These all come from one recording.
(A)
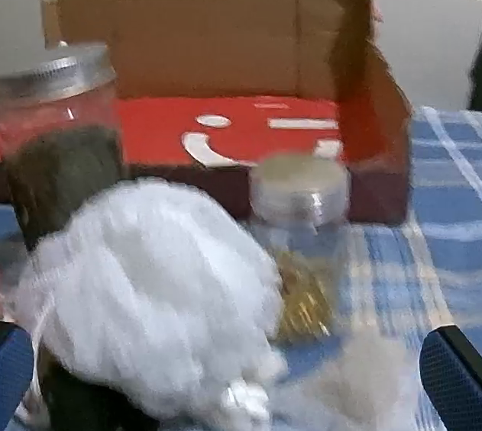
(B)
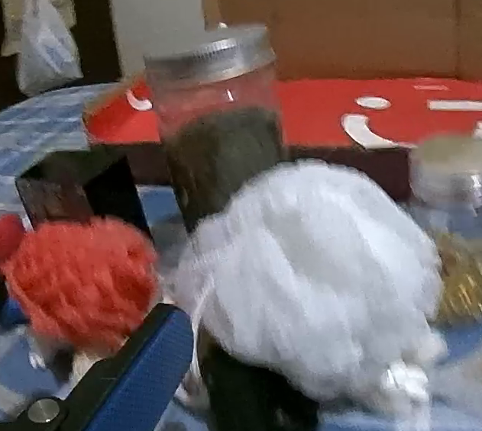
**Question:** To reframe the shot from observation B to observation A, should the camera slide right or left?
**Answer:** right

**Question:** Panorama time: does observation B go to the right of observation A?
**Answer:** no

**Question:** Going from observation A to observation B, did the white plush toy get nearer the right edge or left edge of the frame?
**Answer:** right edge

